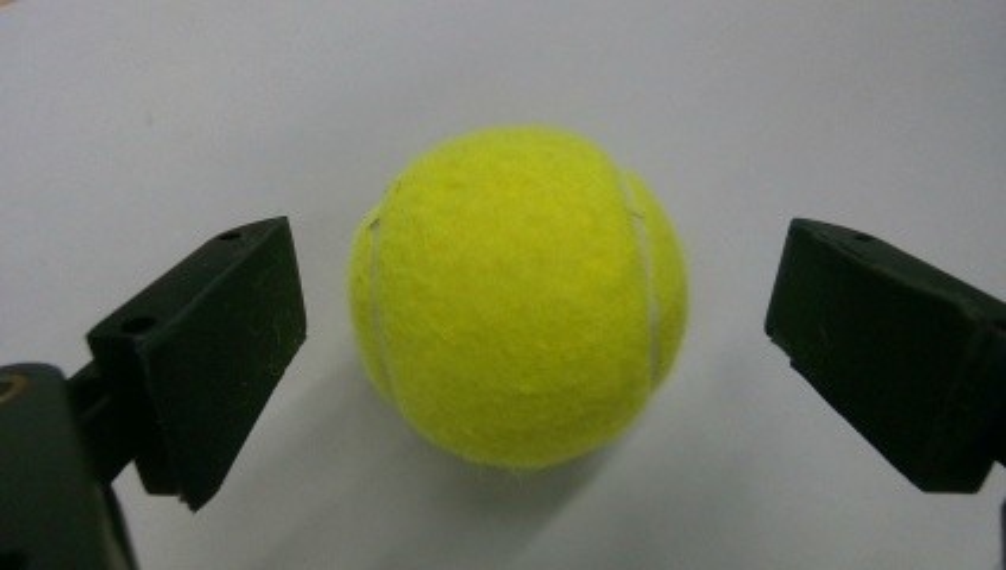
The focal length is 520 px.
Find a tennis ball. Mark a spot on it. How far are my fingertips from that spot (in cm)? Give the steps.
Where the fingertips would meet: at (525, 262), depth ≈ 10.8 cm
Tennis ball: at (518, 288), depth ≈ 7.0 cm
Ahead = object depth - fingertip depth = 7.0 - 10.8 = -3.8 cm
Right of the fingertips ≈ -0.3 cm
Down from the fingertips ≈ 0.5 cm
Straight-line distance = sqrt(ahead^2 + right^2 + down^2) = sqrt((-3.8)^2 + (-0.3)^2 + 0.5^2) = 3.8 cm
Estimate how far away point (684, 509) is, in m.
0.120
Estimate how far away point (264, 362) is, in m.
0.082
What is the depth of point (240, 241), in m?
0.082
